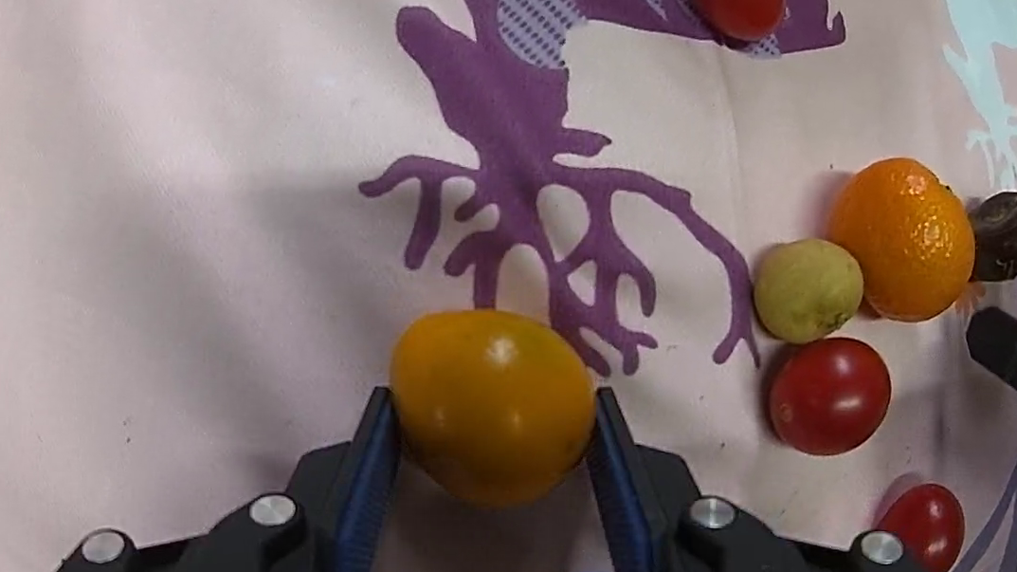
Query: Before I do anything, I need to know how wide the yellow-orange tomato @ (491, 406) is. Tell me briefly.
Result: I'd say 3.7 centimeters.
